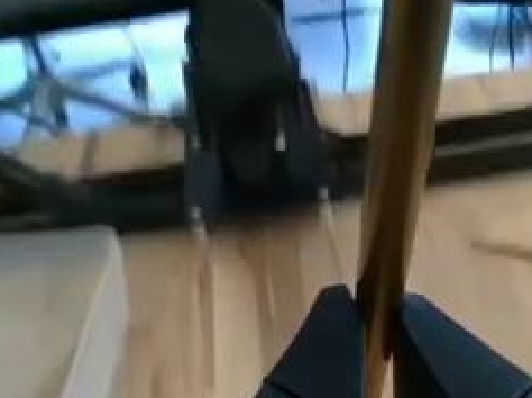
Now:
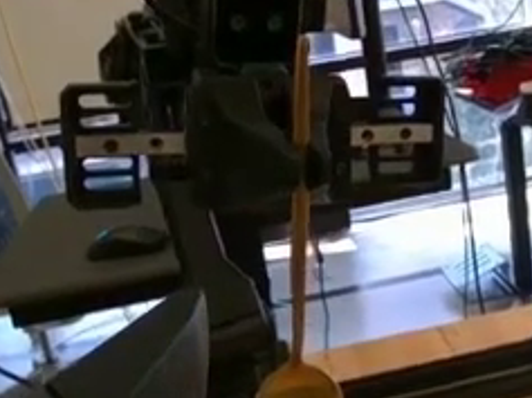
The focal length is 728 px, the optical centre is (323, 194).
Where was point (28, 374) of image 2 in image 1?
[13, 87]
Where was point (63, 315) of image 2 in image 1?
[52, 32]
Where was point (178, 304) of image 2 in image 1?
on the gripper
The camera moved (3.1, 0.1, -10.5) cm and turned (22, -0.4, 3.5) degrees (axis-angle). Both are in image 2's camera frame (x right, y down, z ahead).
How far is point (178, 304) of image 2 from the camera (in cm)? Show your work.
In image 1: it moves with the camera, so can't triangulate
Estimated depth: about 9.7 cm
